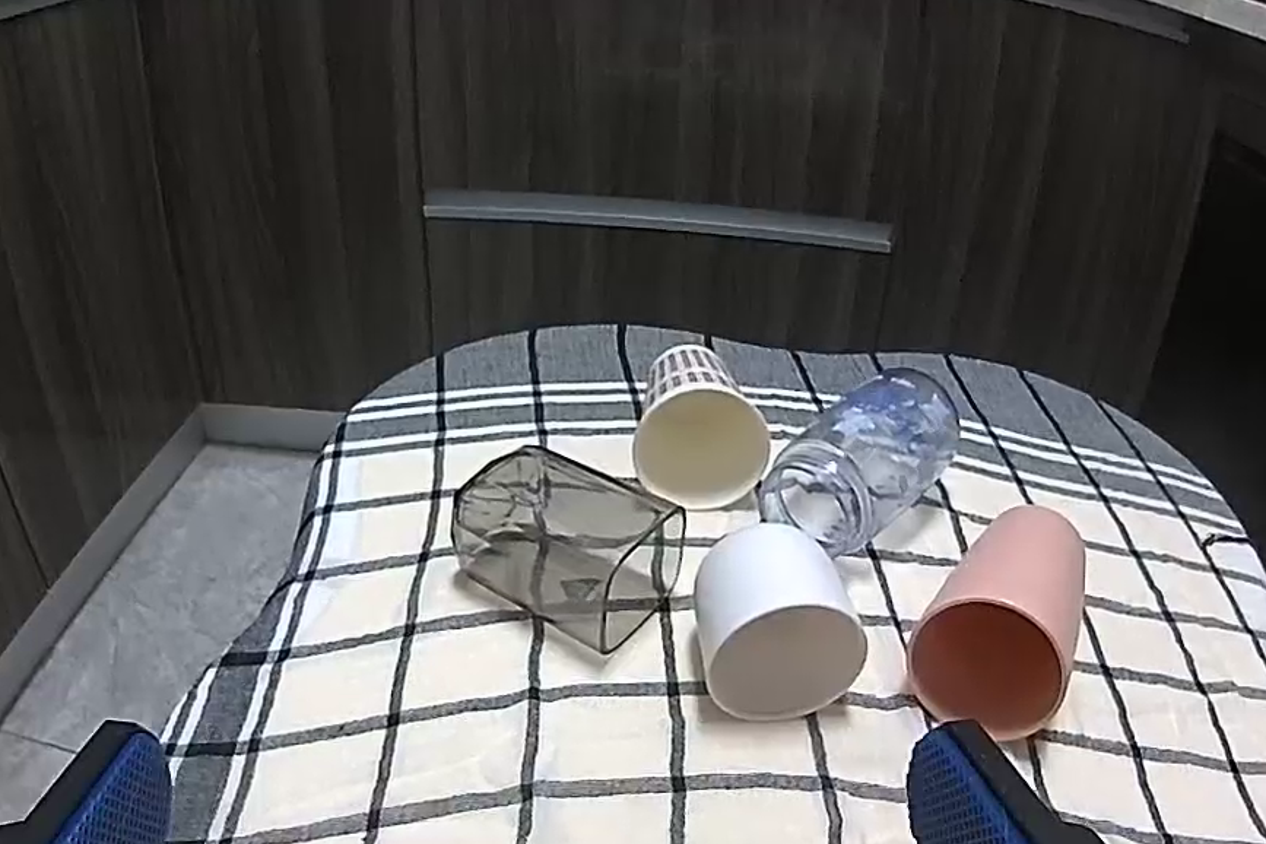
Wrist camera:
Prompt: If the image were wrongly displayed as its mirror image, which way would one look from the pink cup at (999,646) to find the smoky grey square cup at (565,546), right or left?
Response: Right

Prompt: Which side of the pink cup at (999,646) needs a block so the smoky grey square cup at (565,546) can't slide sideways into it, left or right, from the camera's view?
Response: Left

